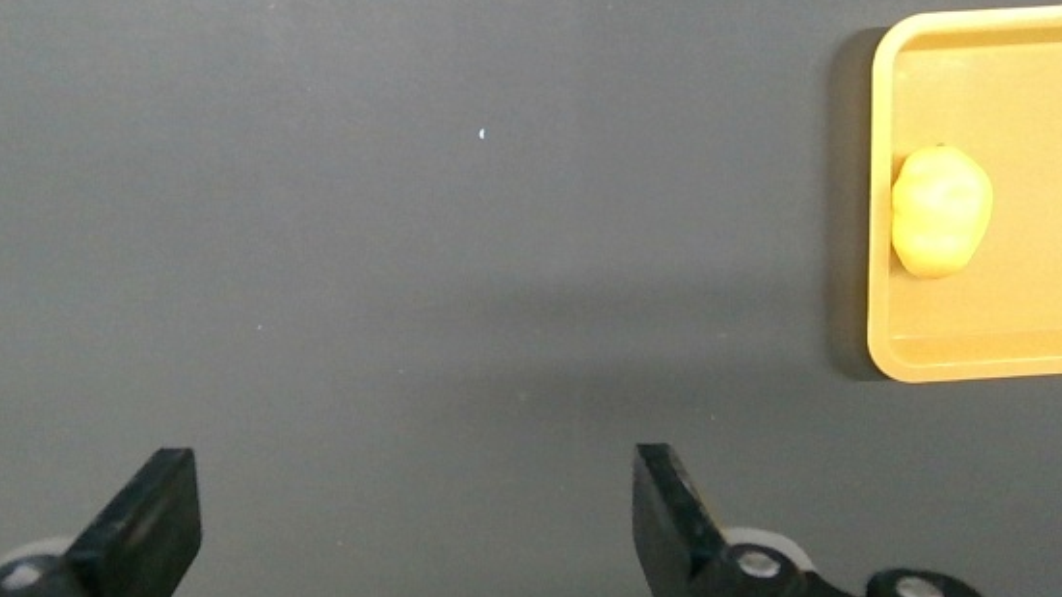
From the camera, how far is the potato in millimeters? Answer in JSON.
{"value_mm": 489}
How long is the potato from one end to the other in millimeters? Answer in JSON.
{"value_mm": 88}
